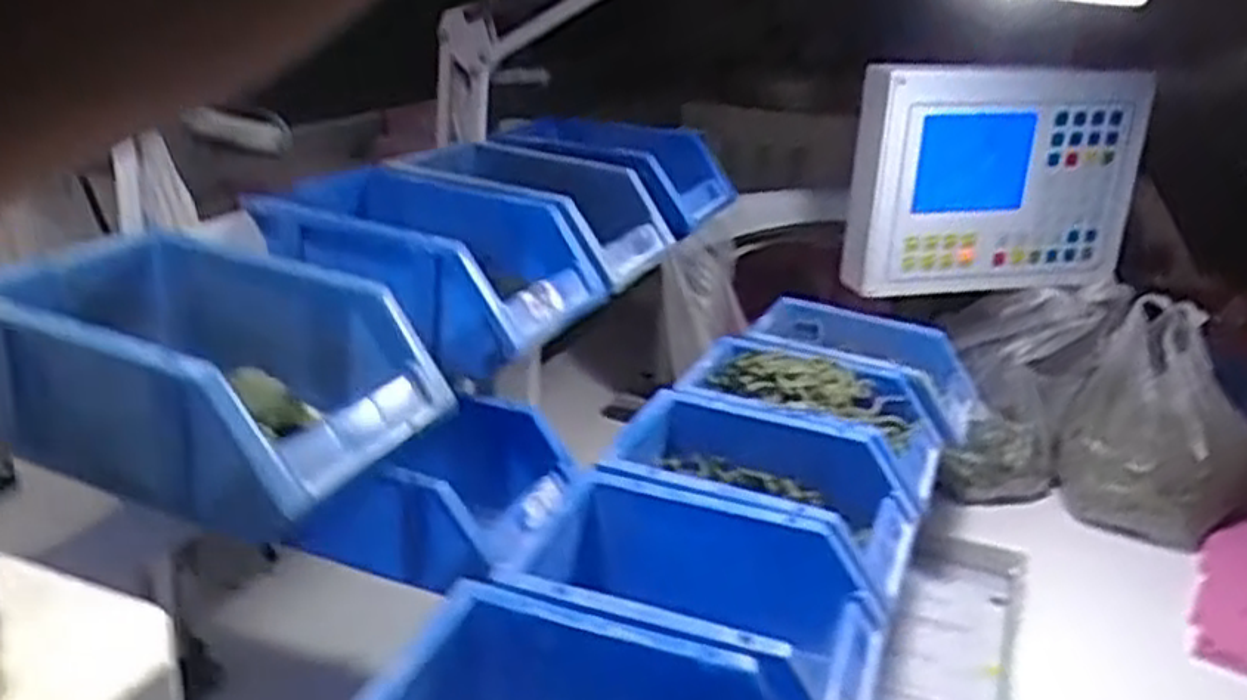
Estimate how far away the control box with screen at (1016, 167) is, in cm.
88.3
